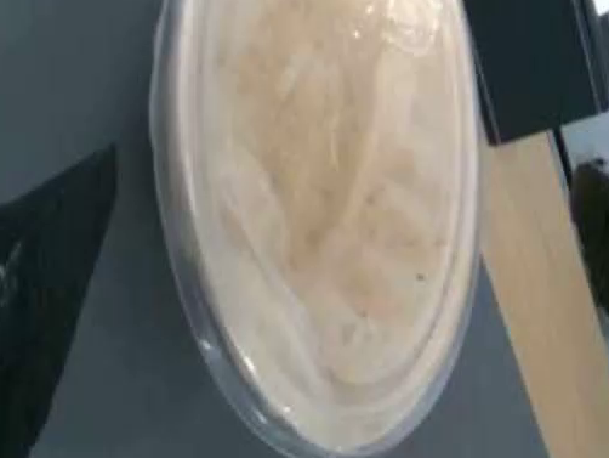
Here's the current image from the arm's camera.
The z-distance from the camera to pixel column 557, row 111 is 46 cm.
Pixel column 459, row 163 lies at roughly 26 cm from the camera.
Pixel column 152, row 16 lies at roughly 21 cm from the camera.
From the look of it, pixel column 9, row 403 is 9 cm from the camera.
The distance from the camera to pixel column 17, row 410 comes out to 9 cm.
Measured from the camera, pixel column 132, row 417 is 19 cm away.
